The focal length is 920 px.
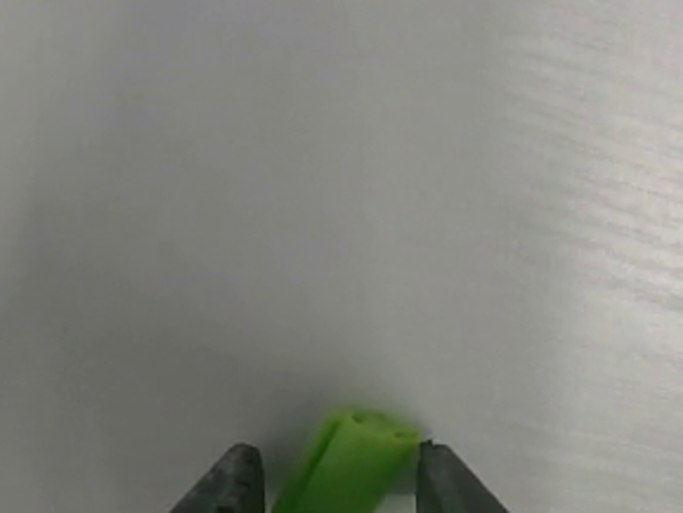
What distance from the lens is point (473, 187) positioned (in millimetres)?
136

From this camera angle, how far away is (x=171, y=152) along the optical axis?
0.446ft

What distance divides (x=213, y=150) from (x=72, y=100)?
0.070 ft

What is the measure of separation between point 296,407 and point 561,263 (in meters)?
0.046

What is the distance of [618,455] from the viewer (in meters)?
0.145

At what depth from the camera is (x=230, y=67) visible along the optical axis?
0.437 ft

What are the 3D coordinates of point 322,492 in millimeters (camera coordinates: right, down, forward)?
(-3, 38, 145)

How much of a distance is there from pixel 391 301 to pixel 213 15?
0.048m

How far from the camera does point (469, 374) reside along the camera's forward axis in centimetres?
14.3

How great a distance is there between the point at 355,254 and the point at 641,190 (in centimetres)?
4.3

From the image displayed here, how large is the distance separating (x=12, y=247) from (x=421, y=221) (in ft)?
0.202

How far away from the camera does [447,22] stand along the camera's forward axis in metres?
0.131

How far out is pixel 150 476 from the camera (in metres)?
0.148

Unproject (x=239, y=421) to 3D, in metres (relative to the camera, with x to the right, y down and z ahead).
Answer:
(-0.016, 0.026, 0.145)

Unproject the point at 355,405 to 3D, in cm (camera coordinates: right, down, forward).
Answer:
(0.2, 2.4, 14.4)

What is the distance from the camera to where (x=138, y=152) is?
13.6 centimetres

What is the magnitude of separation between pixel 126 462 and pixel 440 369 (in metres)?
0.053

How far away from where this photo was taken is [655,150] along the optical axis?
134mm
